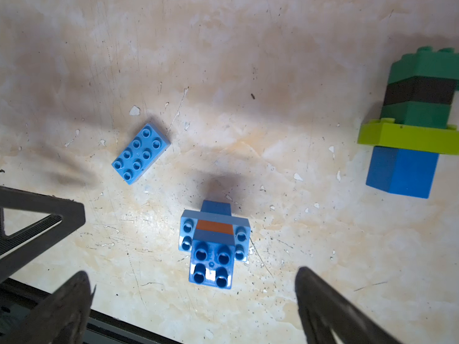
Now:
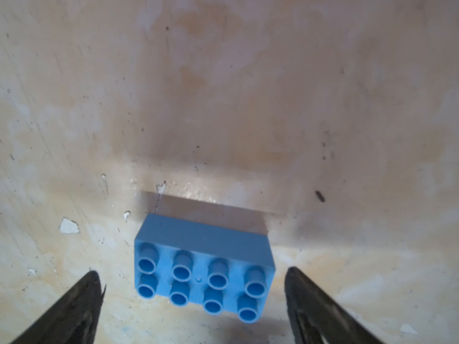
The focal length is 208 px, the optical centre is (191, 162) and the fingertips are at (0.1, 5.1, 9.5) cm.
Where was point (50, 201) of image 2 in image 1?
[130, 95]
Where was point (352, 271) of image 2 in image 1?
[268, 138]
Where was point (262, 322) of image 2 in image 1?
[227, 176]
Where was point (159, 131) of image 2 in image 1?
[190, 63]
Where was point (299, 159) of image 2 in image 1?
[244, 78]
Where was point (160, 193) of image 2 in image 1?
[185, 92]
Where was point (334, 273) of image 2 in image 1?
[260, 139]
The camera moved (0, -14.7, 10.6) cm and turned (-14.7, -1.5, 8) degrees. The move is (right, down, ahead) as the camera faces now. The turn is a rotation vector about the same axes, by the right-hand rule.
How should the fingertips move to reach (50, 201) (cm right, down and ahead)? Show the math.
Match in image 1: (130, 95)
Lens distortion: small
Without the rotation = (130, 95) rotated by (14.7, 1.5, -8) degrees = (115, 41)
Disparity in y = 41 - 201 = -160 px
Pixels from centre = 41 - 162 = -121 px
Depth = (focal length × move down - pixels from centre × move ahead) / disparity = (208 × (-14.7) - (-121) × 10.6) / (-160) = (-3057.6 - (-1282.6)) / (-160) = -1775 / (-160) = 11.1 cm
Right of the camera ≈ -7.5 cm
Down from the camera ≈ 1.9 cm
Offset = (right, down, depth) - fingertips = (-7.5, 1.9, 11.1) - (0.1, 5.1, 9.5) = (-7.6, -3.2, 1.6) cm
Between the fingers? no
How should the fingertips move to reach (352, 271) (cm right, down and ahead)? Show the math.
Match in image 1: (268, 138)
Lens distortion: small
Without the rotation = (268, 138) rotated by (14.7, 1.5, -8) degrees = (272, 68)
Disparity in y = 68 - 271 = -203 px
Pixels from centre = 68 - 162 = -94 px
Depth = (focal length × move down - pixels from centre × move ahead) / disparity = (208 × (-14.7) - (-94) × 10.6) / (-203) = (-3057.6 - (-996.4)) / (-203) = -2061.2 / (-203) = 10.2 cm
Right of the camera ≈ 7.9 cm
Down from the camera ≈ 4.9 cm
Offset = (right, down, depth) - fingertips = (7.9, 4.9, 10.2) - (0.1, 5.1, 9.5) = (7.8, -0.2, 0.7) cm
Between the fingers? no
